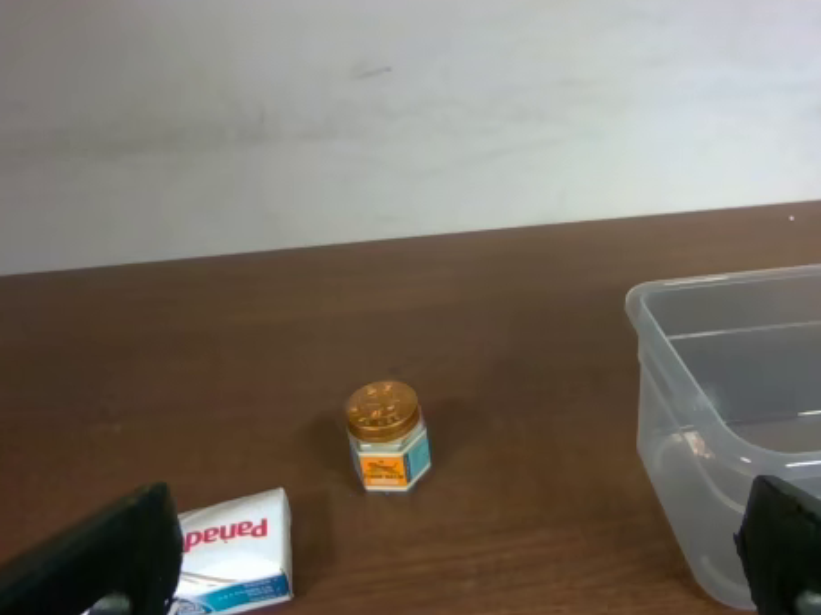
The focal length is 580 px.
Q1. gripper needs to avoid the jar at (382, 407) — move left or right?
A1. right

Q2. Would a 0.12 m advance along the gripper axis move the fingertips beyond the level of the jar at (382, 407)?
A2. no

